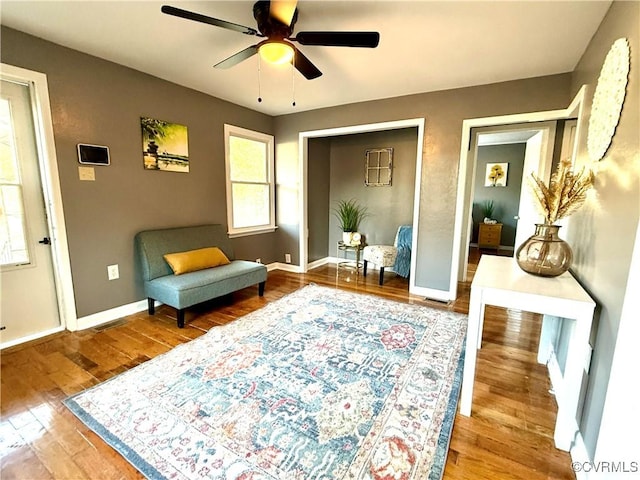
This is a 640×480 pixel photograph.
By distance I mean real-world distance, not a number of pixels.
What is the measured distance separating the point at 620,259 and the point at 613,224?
0.73 ft

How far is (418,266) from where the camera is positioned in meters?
3.64

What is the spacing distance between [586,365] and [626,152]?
3.37 ft

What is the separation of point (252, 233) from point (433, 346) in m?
2.96

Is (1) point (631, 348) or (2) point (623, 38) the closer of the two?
(1) point (631, 348)

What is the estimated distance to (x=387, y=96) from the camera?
11.5 feet

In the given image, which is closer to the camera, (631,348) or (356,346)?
(631,348)

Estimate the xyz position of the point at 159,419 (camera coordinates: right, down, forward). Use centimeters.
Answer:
(-87, 98, 155)

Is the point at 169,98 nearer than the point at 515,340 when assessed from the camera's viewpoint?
No

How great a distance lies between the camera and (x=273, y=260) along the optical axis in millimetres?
4777

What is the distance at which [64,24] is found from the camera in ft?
6.65

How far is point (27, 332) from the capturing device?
2.38 m

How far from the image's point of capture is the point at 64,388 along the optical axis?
5.96ft

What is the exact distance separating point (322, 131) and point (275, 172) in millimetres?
1032

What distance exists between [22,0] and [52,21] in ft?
0.75

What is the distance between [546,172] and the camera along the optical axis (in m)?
3.29

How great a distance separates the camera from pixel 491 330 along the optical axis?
270 centimetres

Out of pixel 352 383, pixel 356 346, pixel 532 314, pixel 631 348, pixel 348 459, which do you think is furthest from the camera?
pixel 532 314

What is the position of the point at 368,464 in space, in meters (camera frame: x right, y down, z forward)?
(0.22, 1.02, 1.30)

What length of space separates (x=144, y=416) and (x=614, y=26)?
3.46 meters

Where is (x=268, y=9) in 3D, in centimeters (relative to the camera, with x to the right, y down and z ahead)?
(-32, -142, 175)

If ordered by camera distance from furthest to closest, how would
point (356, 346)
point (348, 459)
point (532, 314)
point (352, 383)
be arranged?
1. point (532, 314)
2. point (356, 346)
3. point (352, 383)
4. point (348, 459)

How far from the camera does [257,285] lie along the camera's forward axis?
3.91 metres
